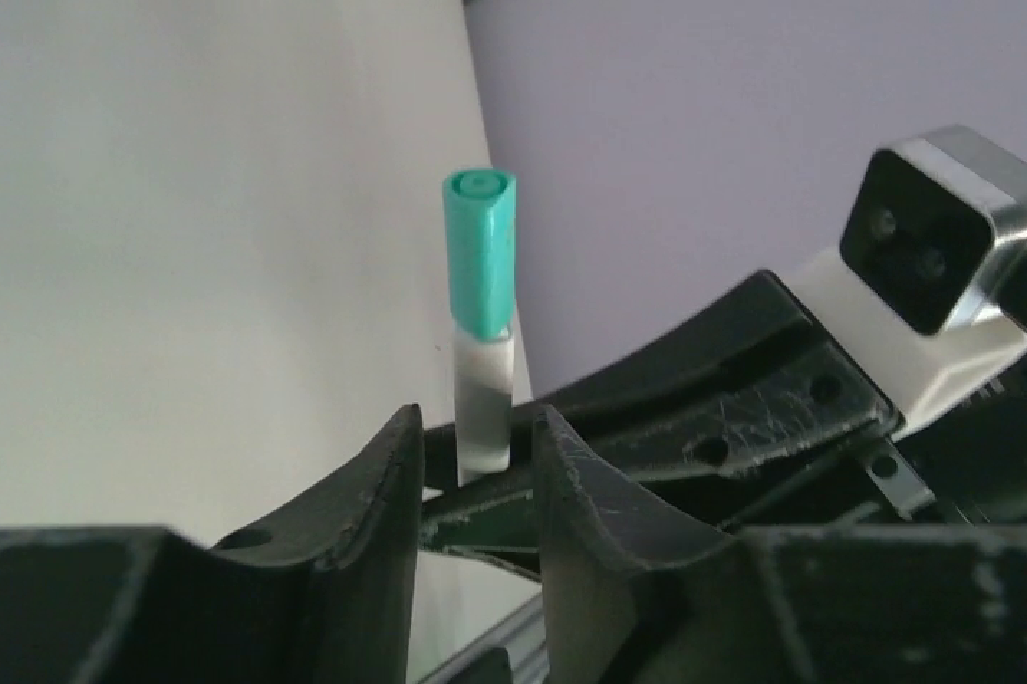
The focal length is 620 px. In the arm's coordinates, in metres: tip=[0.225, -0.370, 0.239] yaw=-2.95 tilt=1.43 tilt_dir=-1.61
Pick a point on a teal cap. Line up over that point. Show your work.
Teal cap: pixel (479, 190)
Where the gripper would land: (478, 420)
Error right in the picture: about -0.052 m
Error up in the picture: about 0.020 m
Picture right, in the arm's axes = (cos(yaw), sin(yaw)) = (cos(-2.95), sin(-2.95)) = (-0.982, -0.190)
Picture up, in the arm's axes = (-sin(yaw), cos(yaw)) = (0.190, -0.982)
Move = error right * picture right + error up * picture up = -0.052 * (-0.982, -0.190) + 0.020 * (0.190, -0.982) = (0.055, -0.010) m
New position = tip + move = (0.225, -0.370) + (0.055, -0.010) = (0.280, -0.380) m
Distance to move = sqrt(0.055^2 + (-0.010)^2) = 0.056 m
Lined up already (within 0.02 m)? 0.056 >= 0.02, so no
